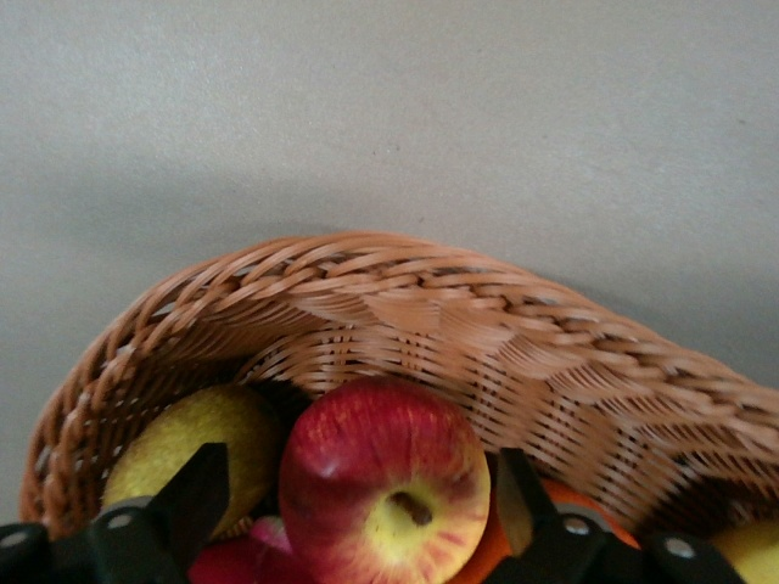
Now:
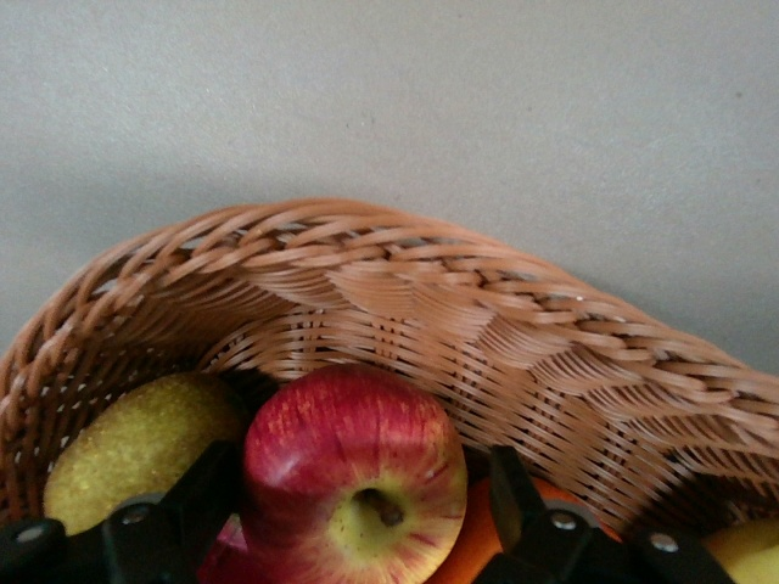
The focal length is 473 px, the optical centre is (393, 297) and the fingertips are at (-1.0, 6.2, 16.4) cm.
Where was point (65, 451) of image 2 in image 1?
[118, 461]
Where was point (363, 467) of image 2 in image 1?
[396, 472]
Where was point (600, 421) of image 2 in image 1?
[612, 427]
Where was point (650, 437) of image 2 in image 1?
[660, 442]
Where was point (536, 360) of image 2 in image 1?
[553, 372]
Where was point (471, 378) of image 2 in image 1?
[491, 388]
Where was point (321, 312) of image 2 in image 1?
[351, 327]
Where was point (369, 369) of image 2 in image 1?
[397, 381]
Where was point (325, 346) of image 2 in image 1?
[354, 359]
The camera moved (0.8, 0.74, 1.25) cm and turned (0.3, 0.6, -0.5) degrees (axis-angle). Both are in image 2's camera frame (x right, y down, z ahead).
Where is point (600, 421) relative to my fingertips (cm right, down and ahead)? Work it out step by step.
In image 1: (612, 427)
Lens distortion: small
Corrected for the turn = (612, 427) rotated by (-0.3, -0.6, 0.5) degrees = (605, 431)
Shift in y = 431 - 421 = 10 px
Pixels from centre = 431 - 297 = 134 px
Depth = (focal length · move down - pixels from centre · move ahead) / shift = (473 · 0.74 - 134 · 1.25) / 10 = (350.02 - 167.5) / 10 = 182.52 / 10 = 18.3 cm
Right of the camera = (x - centre x) · depth / focal length = (600 - 393) · 18.3 / 473 = 8.0 cm
Down from the camera = (y - centre y) · depth / focal length = (421 - 297) · 18.3 / 473 = 4.8 cm
From the fingertips = (right, down, depth) - fingertips = (8.0, 4.8, 18.3) - (-1.0, 6.2, 16.4) = (9.0, -1.4, 1.9) cm
Would closing now pinch that exact spot? no
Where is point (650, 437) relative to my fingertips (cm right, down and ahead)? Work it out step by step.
In image 1: (660, 442)
Lens distortion: small
Corrected for the turn = (660, 442) rotated by (-0.3, -0.6, 0.5) degrees = (653, 446)
Shift in y = 446 - 437 = 9 px, too small to triangulate
Estimated depth ≈ 17.3 cm
Right of the camera = (x - centre x) · depth / focal length = (650 - 393) · 17.3 / 473 = 9.4 cm
Down from the camera = (y - centre y) · depth / focal length = (437 - 297) · 17.3 / 473 = 5.1 cm
From the fingertips = (right, down, depth) - fingertips = (9.4, 5.1, 17.3) - (-1.0, 6.2, 16.4) = (10.4, -1.1, 0.9) cm
Would closing now pinch that exact spot? no
